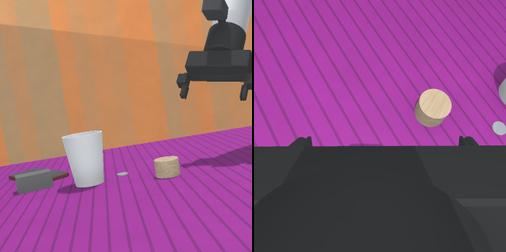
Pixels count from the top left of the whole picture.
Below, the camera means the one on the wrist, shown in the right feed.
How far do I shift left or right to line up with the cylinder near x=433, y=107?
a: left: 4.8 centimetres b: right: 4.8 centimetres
b: right: 4.8 centimetres

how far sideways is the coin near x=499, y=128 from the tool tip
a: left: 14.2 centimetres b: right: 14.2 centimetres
b: right: 14.2 centimetres

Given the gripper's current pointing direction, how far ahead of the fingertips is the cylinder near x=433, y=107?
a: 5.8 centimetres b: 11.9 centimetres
b: 11.9 centimetres

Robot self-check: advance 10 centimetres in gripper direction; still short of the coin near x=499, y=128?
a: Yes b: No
a: Yes

